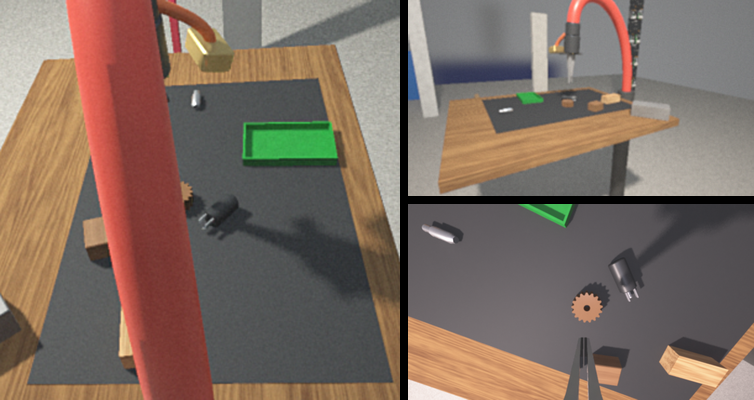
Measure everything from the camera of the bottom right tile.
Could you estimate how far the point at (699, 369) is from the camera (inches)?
Around 8.1 in.

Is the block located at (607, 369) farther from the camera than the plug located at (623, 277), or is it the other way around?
It would be the block.

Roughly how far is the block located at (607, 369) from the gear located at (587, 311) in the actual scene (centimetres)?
My estimate is 10.4 cm.

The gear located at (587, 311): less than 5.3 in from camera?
No

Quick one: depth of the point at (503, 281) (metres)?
About 0.213 m from the camera.

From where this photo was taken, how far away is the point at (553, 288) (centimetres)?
Estimated at 21.2 cm.

